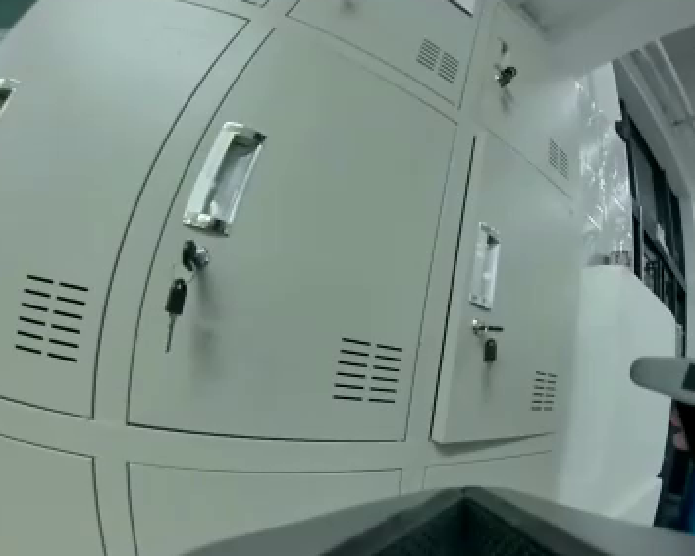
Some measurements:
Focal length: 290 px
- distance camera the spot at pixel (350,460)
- 26.5 centimetres.
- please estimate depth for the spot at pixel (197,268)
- 26.4 centimetres.
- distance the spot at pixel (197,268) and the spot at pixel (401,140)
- 25.9 centimetres.
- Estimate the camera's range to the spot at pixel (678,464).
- 68.4 centimetres.
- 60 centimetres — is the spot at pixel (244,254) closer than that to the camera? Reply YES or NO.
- YES.
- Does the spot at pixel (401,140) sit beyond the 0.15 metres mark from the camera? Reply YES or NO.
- YES.
